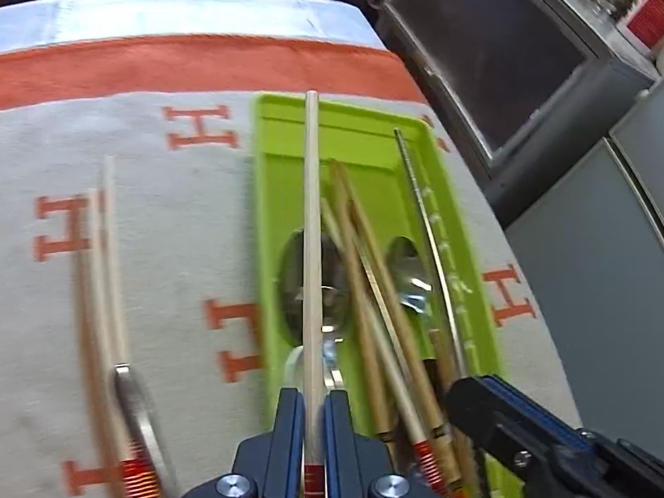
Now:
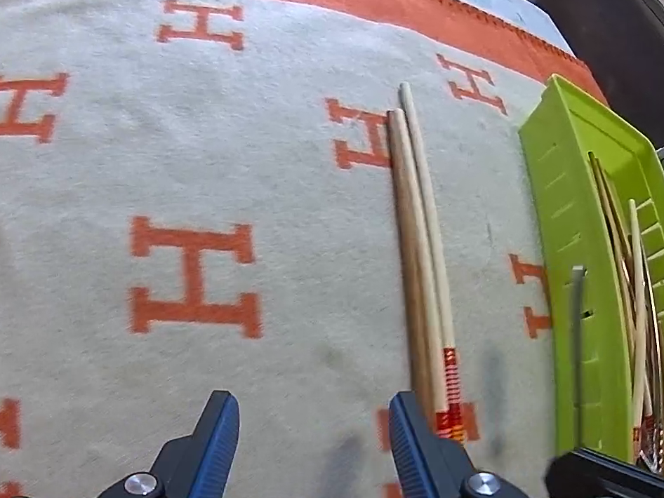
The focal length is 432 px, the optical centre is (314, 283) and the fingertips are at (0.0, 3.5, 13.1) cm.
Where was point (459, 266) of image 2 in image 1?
[140, 326]
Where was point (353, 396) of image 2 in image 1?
[42, 451]
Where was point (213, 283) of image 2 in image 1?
out of view
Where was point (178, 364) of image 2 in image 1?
out of view
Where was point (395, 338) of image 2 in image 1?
[76, 401]
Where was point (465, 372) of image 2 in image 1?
[144, 424]
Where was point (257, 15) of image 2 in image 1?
[1, 131]
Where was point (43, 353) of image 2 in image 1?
out of view
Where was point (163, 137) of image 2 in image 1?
out of view
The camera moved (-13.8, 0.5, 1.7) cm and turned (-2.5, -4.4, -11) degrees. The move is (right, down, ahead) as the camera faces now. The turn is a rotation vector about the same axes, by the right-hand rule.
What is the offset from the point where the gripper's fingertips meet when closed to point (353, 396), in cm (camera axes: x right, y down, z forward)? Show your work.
Match in image 1: (42, 451)
Lens distortion: too large to triangulate
Depth by eye ≈ 15.4 cm
Right of the camera = (x - centre x) * depth / focal length = (353 - 314) * 15.4 / 432 = 1.4 cm
Down from the camera = (y - centre y) * depth / focal length = (396 - 283) * 15.4 / 432 = 4.0 cm
Offset = (right, down, depth) - fingertips = (1.4, 4.0, 15.4) - (0.0, 3.5, 13.1) = (1.4, 0.5, 2.3) cm
Between the fingers? no
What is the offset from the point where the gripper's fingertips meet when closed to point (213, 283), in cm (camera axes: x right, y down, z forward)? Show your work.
Match in image 1: out of view, so can't triangulate
Depth by eye ≈ 15.3 cm
Right of the camera = (x - centre x) * depth / focal length = (213 - 314) * 15.3 / 432 = -3.6 cm
Down from the camera = (y - centre y) * depth / focal length = (283 - 283) * 15.3 / 432 = 0.0 cm
Offset = (right, down, depth) - fingertips = (-3.6, 0.0, 15.3) - (0.0, 3.5, 13.1) = (-3.6, -3.5, 2.2) cm
Between the fingers? no
